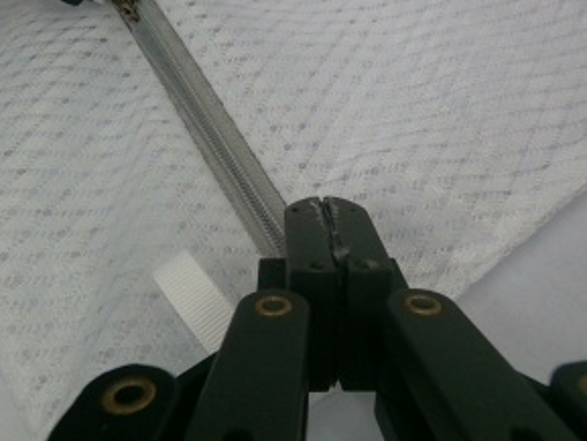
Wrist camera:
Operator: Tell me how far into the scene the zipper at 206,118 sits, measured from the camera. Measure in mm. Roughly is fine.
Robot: ~136mm
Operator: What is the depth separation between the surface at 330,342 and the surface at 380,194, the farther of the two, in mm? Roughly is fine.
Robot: ~42mm
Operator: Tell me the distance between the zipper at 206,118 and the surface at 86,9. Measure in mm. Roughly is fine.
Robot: ~75mm
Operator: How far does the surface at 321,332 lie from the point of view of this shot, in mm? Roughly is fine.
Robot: ~74mm
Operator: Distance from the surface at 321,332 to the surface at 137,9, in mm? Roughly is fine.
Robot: ~143mm
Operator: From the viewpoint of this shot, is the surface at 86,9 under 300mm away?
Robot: yes
